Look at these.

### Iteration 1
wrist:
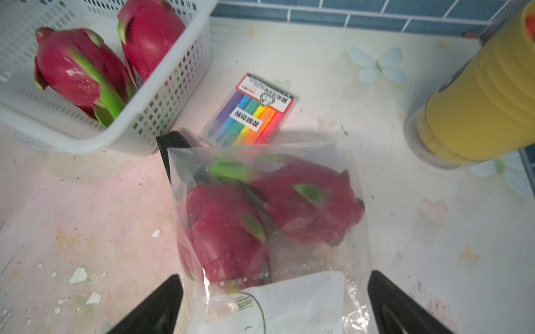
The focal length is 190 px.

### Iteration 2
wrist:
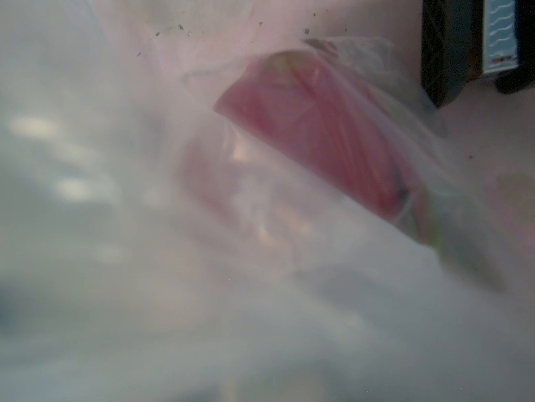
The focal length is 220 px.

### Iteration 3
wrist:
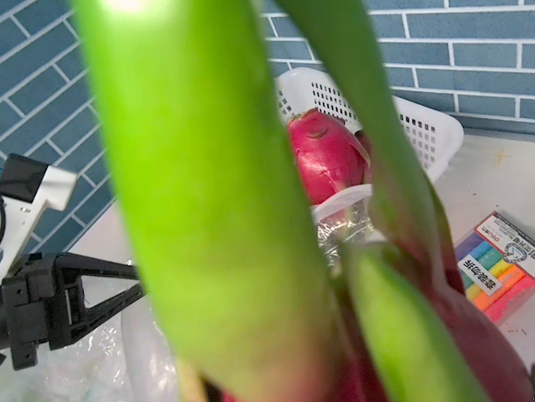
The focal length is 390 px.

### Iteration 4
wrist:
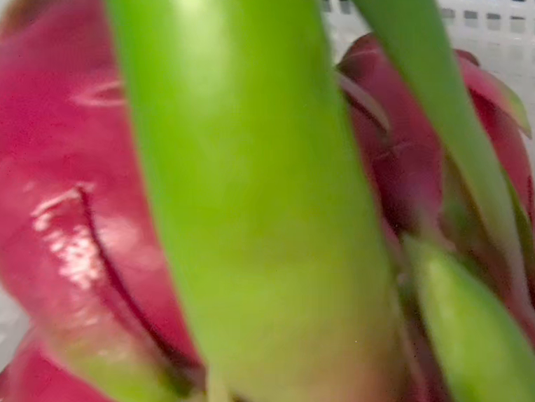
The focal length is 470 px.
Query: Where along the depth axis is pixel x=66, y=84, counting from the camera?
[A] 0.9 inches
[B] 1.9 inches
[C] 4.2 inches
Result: [C] 4.2 inches
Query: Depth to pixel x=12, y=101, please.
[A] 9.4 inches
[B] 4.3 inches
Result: [B] 4.3 inches
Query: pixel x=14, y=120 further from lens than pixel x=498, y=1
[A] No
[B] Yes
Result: [A] No
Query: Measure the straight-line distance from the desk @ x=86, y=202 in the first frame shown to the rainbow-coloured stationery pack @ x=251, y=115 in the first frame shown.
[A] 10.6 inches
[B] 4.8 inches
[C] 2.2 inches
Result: [A] 10.6 inches
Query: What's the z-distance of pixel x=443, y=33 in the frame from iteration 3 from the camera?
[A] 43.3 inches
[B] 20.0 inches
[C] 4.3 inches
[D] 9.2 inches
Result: [B] 20.0 inches
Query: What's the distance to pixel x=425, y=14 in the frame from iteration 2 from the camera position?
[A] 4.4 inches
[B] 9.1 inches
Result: [A] 4.4 inches
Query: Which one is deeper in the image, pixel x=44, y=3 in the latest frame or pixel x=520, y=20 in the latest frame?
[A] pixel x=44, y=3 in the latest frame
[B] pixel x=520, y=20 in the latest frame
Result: [B] pixel x=520, y=20 in the latest frame
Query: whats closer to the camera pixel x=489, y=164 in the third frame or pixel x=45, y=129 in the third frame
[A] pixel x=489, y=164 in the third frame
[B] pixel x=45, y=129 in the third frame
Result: [A] pixel x=489, y=164 in the third frame
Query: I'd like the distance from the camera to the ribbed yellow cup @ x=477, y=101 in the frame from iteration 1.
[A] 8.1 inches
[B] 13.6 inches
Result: [A] 8.1 inches
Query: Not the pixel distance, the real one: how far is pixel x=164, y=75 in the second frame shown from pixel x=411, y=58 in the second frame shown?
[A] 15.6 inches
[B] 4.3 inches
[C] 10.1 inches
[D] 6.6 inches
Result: [D] 6.6 inches
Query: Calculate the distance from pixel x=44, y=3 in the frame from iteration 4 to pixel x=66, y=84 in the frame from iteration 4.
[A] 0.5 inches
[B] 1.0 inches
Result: [B] 1.0 inches
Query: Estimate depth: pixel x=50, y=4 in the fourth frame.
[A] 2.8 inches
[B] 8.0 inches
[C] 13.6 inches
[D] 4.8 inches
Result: [D] 4.8 inches
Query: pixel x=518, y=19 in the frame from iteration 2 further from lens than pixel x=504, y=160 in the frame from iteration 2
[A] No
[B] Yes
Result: [A] No
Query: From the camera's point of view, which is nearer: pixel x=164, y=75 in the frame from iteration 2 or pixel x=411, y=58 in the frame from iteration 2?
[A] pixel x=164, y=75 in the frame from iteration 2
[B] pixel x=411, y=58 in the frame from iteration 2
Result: [B] pixel x=411, y=58 in the frame from iteration 2
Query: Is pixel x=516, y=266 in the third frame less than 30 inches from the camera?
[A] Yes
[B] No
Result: [A] Yes
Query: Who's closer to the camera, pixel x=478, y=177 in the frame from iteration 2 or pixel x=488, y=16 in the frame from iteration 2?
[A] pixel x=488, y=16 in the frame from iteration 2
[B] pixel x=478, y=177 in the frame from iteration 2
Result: [A] pixel x=488, y=16 in the frame from iteration 2
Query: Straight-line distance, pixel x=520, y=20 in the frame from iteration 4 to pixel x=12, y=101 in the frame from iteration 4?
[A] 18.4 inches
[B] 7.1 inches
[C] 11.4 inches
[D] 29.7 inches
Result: [B] 7.1 inches
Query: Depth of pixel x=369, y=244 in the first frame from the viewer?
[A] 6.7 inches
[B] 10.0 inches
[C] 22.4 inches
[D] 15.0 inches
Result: [B] 10.0 inches
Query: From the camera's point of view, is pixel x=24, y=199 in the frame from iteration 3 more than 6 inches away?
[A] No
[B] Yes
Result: [B] Yes
